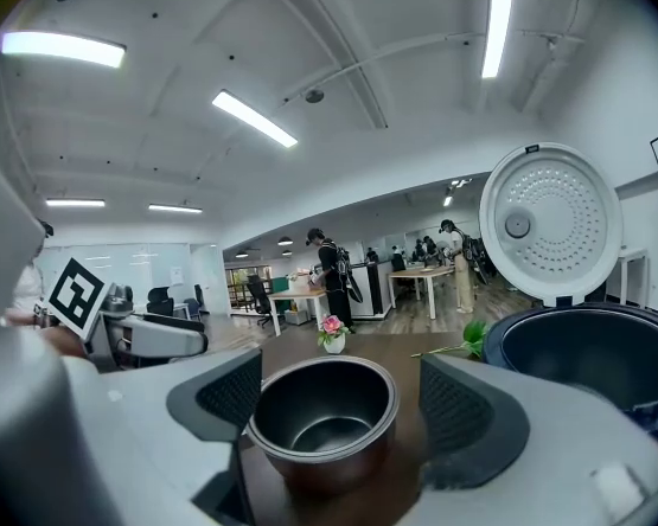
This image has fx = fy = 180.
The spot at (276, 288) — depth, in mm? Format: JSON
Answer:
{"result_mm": 4020}
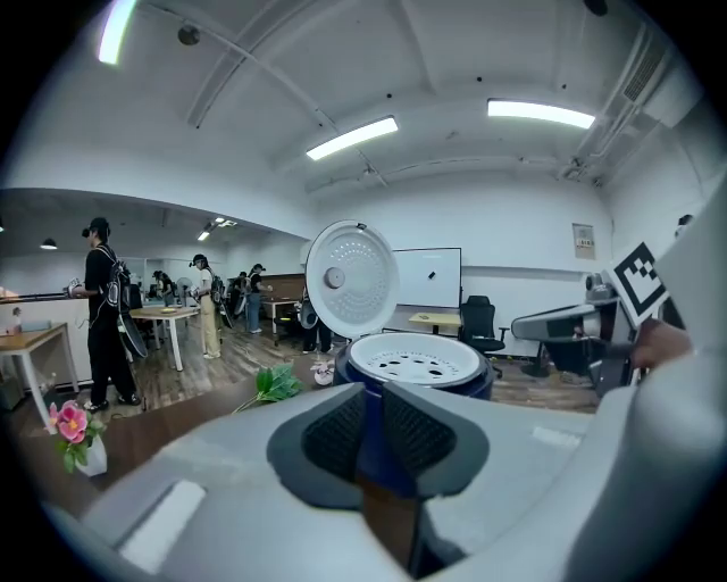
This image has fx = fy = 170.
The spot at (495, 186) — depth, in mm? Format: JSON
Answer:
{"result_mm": 2106}
